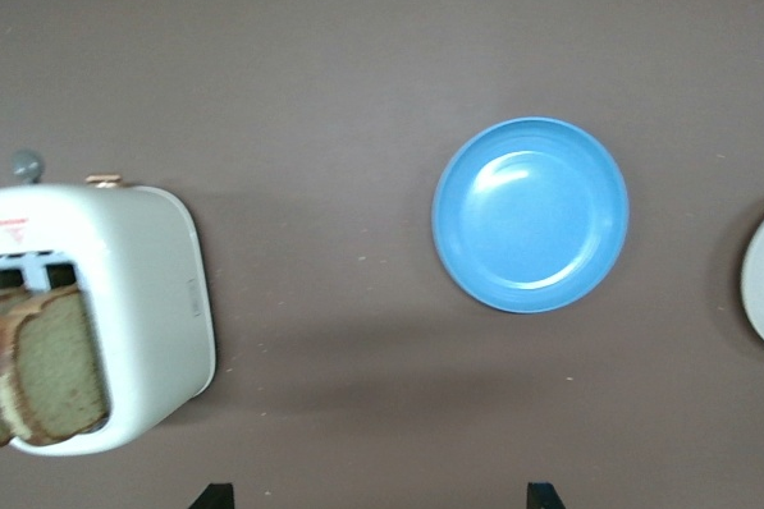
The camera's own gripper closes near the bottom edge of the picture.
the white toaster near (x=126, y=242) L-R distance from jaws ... Left 22.3 centimeters.
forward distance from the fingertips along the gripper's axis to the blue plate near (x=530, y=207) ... 37.3 centimeters.
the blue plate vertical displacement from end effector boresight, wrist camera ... Up 13.4 centimeters.
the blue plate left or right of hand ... Right.
